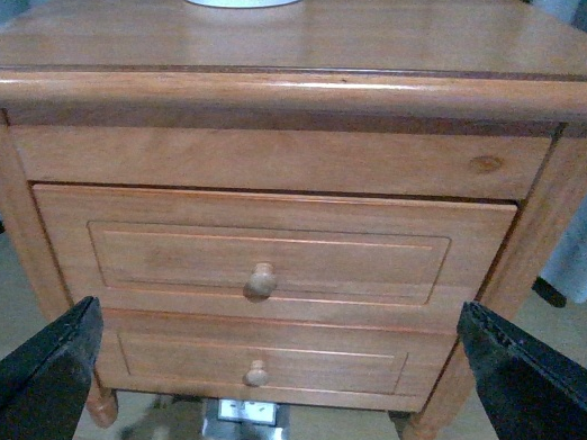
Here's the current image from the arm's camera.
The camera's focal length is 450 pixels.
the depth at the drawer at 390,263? 0.37 meters
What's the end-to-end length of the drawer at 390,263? 0.37 meters
